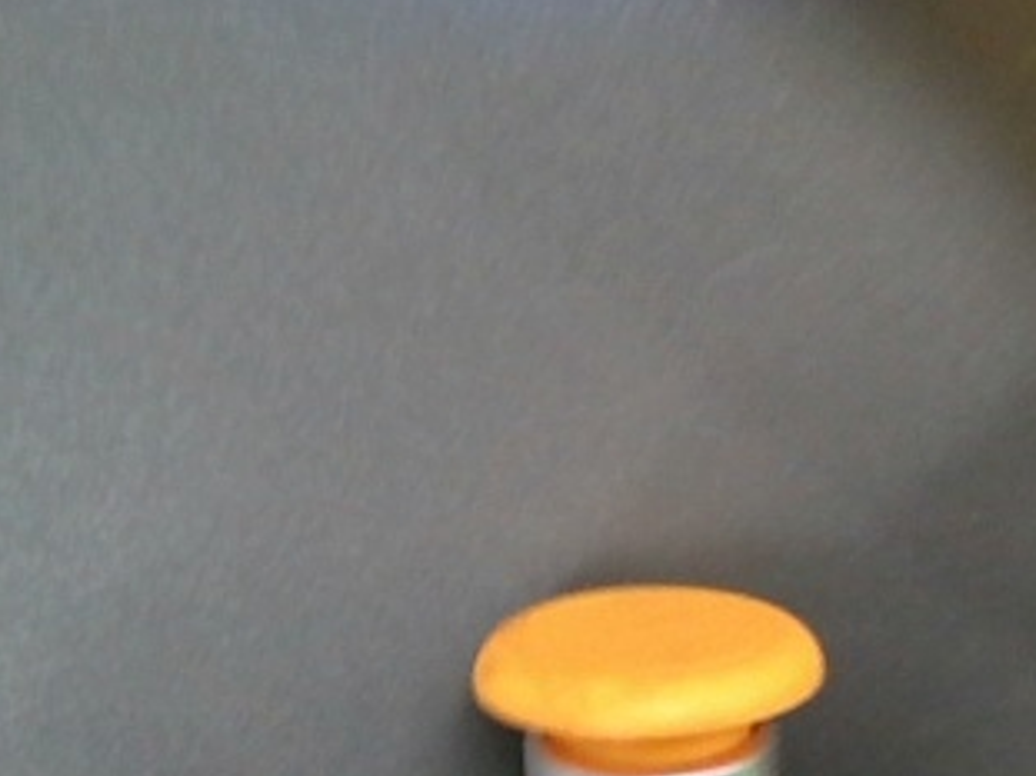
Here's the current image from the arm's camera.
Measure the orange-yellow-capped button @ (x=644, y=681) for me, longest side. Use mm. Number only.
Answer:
39
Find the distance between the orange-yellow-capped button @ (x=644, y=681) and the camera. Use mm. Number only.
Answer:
138
